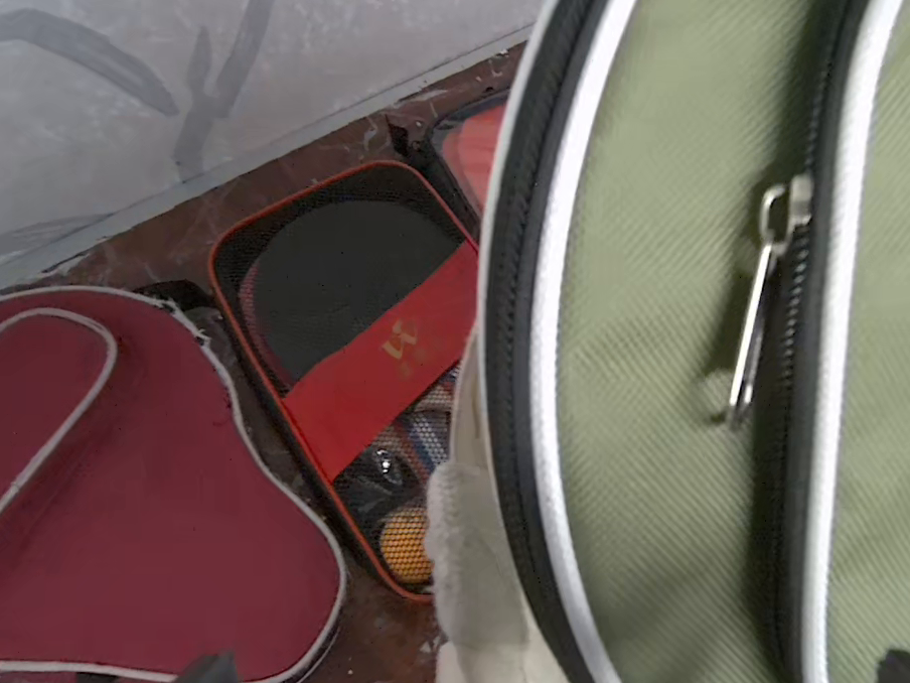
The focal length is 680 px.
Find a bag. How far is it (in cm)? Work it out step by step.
Pixel: (39, 513)
Edge pixels: (53, 675), (82, 287)
Apparent size = √((82 - 53)² + (675 - 287)²) = 389 px
Physical size ≈ 20.5 cm
Distance = focal length × physical size / apparent size = 680 × 20.5 / 389 = 35.8 cm
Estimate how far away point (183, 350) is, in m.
0.411
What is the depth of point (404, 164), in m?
0.514
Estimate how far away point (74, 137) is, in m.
0.448
